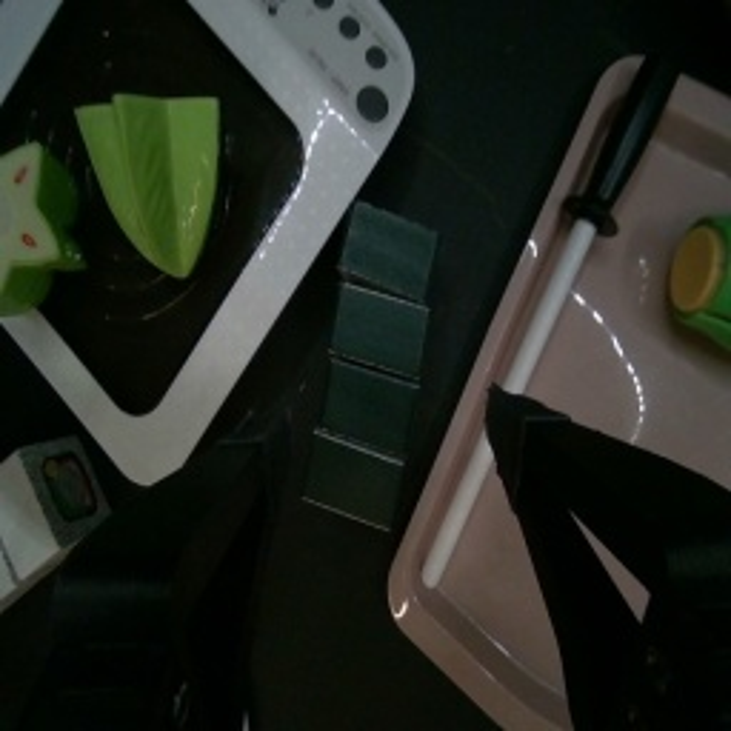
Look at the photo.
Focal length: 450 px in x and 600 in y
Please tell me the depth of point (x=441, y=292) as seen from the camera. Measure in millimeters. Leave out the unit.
265
